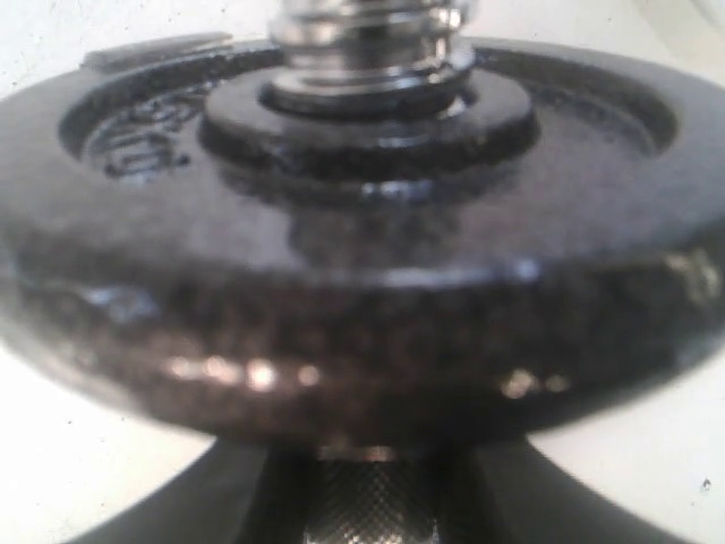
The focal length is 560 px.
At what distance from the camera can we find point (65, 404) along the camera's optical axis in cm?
16.7

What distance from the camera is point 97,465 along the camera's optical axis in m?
0.170

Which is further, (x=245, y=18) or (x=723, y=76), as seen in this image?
(x=723, y=76)

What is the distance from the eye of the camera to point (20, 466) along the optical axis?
16.5 cm

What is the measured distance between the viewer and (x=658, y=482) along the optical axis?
219mm

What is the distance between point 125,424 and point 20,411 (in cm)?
2.9

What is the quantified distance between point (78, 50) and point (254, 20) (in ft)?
0.153

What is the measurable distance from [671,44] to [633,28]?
0.016m

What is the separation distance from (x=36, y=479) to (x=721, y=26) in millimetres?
269

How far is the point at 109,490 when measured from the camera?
0.172 meters

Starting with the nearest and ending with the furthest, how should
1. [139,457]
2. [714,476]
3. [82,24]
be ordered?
[82,24]
[139,457]
[714,476]

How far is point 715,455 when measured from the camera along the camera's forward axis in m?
0.225

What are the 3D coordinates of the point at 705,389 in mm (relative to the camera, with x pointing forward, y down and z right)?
(220, 56, 135)

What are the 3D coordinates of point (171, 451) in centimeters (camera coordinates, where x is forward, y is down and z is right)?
(17.5, 6.4, -5.9)

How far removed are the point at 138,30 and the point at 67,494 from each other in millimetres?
136

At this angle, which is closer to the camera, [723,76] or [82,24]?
[82,24]

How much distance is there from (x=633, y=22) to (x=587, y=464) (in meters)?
0.160

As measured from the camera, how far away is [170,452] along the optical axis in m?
0.175

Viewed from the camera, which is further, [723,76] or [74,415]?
[723,76]

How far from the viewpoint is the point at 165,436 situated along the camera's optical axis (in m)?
0.174

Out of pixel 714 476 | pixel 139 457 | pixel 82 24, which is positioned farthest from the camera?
pixel 714 476

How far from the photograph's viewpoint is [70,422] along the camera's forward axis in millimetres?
168

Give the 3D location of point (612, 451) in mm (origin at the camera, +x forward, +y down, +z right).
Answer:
(213, 77, 95)
